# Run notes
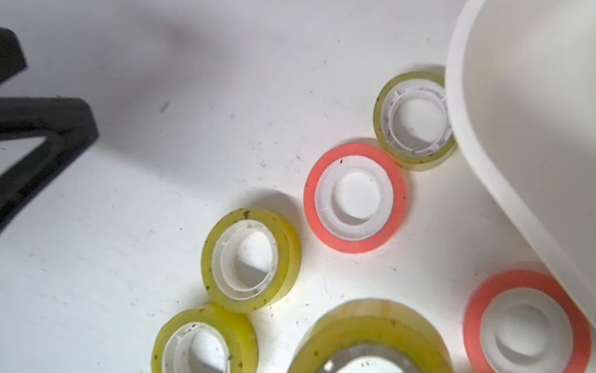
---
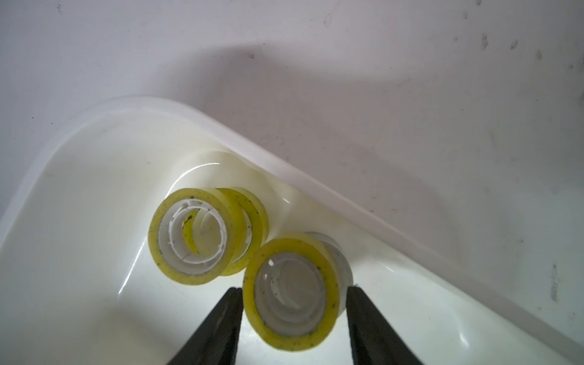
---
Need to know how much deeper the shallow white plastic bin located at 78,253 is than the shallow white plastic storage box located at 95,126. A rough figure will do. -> Approx. 3 centimetres
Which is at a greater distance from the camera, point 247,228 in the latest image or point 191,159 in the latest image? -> Point 191,159 in the latest image
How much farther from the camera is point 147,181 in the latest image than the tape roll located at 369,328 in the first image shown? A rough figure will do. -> 4 centimetres
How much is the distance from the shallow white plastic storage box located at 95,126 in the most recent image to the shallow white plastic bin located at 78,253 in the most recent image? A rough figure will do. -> Approx. 7 centimetres
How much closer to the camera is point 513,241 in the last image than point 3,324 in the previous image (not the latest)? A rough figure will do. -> 13 centimetres
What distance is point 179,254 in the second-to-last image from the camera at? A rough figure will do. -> Approx. 22 centimetres
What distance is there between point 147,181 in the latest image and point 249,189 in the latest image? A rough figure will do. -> Approx. 6 centimetres
